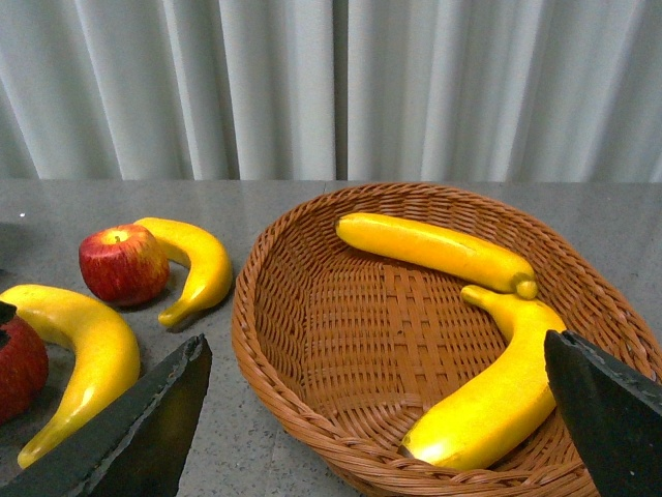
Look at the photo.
With the gripper as reference, the straighter banana at pixel (434, 250) sits to the right.
The side-to-side move that centers the gripper on the bent banana at pixel (498, 393) is 8.1 cm to the right.
In the wrist camera frame, the gripper points at the bent banana at pixel (498, 393) by going down.
